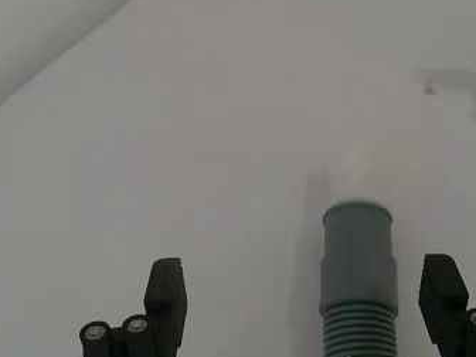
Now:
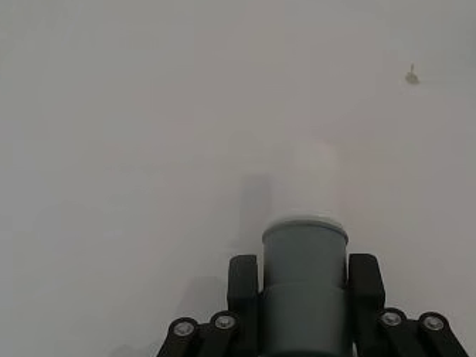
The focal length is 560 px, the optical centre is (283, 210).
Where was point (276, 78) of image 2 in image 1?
[319, 97]
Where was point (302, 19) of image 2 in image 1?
[338, 48]
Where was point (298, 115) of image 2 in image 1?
[337, 125]
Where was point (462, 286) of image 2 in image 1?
out of view
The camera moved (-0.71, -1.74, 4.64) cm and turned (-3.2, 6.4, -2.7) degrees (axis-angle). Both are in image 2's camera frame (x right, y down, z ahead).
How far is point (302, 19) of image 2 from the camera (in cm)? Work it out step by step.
In image 1: (338, 48)
Lens distortion: small
Corrected for the turn = (338, 48) rotated by (3.2, -6.4, 2.7) degrees = (284, 16)
Shift in x = 284 - 302 = -18 px
Pixels from centre = 284 - 283 = 1 px
Depth = (focal length × move right - pixels from centre × move ahead) / shift = (560 × (-0.71) - 1 × 4.64) / (-18) = (-397.6 - 4.64) / (-18) = -402.24 / (-18) = 22.3 cm
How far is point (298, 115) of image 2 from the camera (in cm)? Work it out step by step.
In image 1: (337, 125)
Lens distortion: small
Corrected for the turn = (337, 125) rotated by (3.2, -6.4, 2.7) degrees = (279, 94)
Shift in y = 94 - 115 = -21 px
Pixels from centre = 94 - 210 = -116 px
Depth = (focal length × move down - pixels from centre × move ahead) / shift = (560 × (-1.74) - (-116) × 4.64) / (-21) = (-974.4 - (-538.24)) / (-21) = -436.16 / (-21) = 20.8 cm
